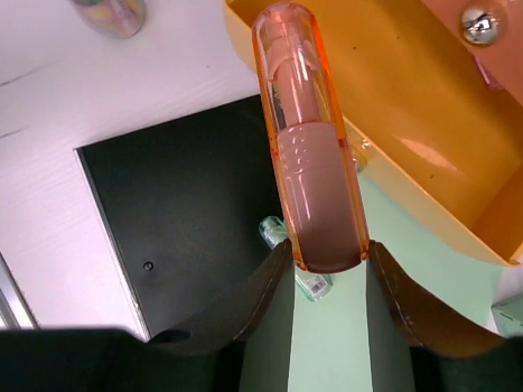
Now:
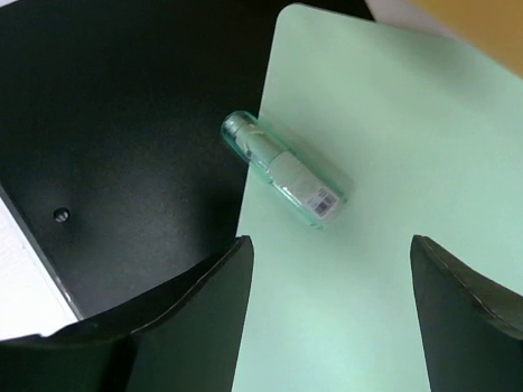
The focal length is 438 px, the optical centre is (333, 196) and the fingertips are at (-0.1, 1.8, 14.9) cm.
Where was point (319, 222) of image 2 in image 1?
[313, 297]
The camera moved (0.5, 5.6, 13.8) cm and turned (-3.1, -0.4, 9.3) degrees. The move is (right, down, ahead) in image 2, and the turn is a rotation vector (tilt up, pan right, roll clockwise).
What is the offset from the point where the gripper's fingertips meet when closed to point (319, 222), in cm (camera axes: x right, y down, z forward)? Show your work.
Match in image 1: (313, 297)
Lens distortion: small
Without the rotation = (313, 297) rotated by (3.1, 0.4, -9.3) degrees = (331, 274)
Parallax in y = 274 - 222 = 52 px
Pixels from centre = 274 - 196 = 78 px
Depth = (focal length * move down - pixels from centre * move ahead) / parallax = (438 * 5.6 - 78 * 13.8) / 52 = (2452.8 - 1076.4) / 52 = 1376.4 / 52 = 26.5 cm
Right of the camera = (x - centre x) * depth / focal length = (319 - 333) * 26.5 / 438 = -0.8 cm
Down from the camera = (y - centre y) * depth / focal length = (222 - 196) * 26.5 / 438 = 1.6 cm
From the fingertips = (right, down, depth) - fingertips = (-0.8, 1.6, 26.5) - (-0.1, 1.8, 14.9) = (-0.7, -0.2, 11.6) cm
Would closing now pinch that exact spot? no
